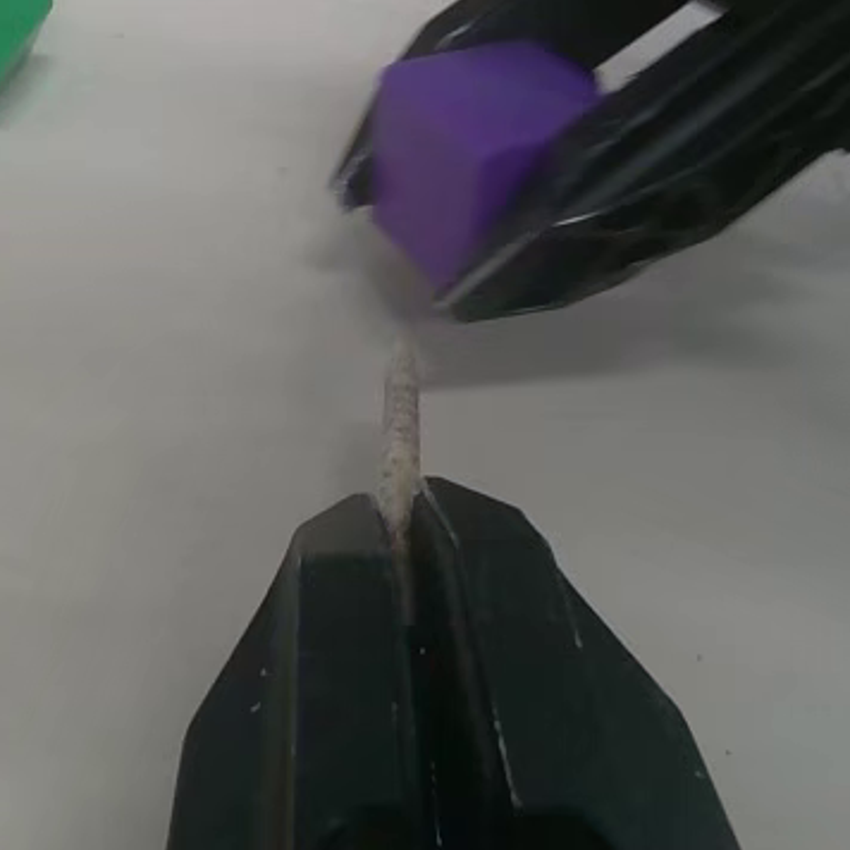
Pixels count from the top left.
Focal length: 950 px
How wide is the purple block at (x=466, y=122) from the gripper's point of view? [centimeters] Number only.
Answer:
3.8
